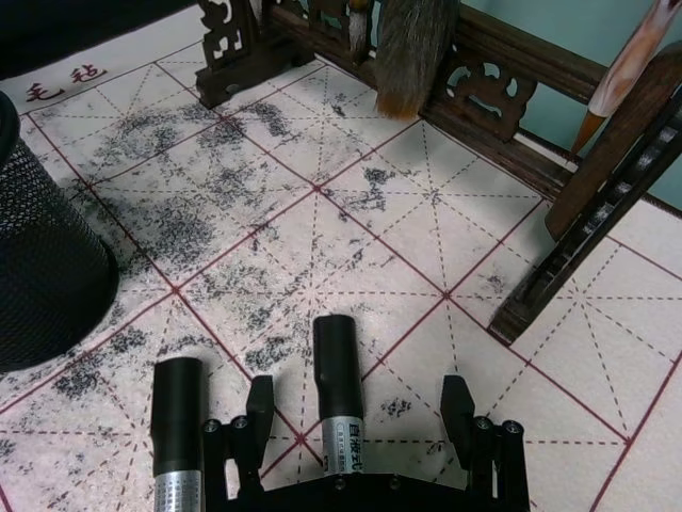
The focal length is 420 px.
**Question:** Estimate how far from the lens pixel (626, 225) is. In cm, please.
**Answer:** It's 24.3 cm away.

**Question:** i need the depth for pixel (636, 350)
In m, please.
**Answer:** The camera is 0.201 m from pixel (636, 350).

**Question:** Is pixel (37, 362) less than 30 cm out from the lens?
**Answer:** yes

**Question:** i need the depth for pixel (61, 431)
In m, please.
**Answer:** That's 0.178 m.

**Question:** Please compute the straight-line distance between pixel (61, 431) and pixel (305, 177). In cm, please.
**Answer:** roughly 17.8 cm

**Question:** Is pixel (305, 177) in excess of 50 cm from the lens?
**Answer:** no

